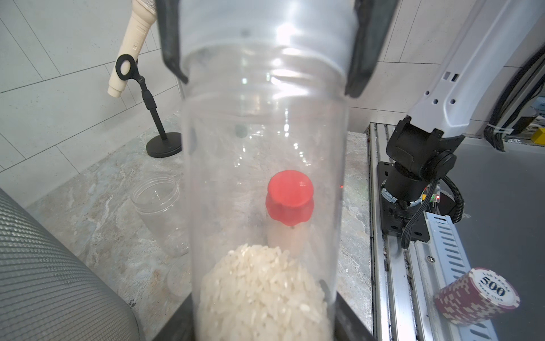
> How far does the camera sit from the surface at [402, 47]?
~19.6 inches
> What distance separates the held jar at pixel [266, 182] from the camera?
~2.7 inches
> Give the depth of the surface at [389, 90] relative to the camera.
~22.2 inches
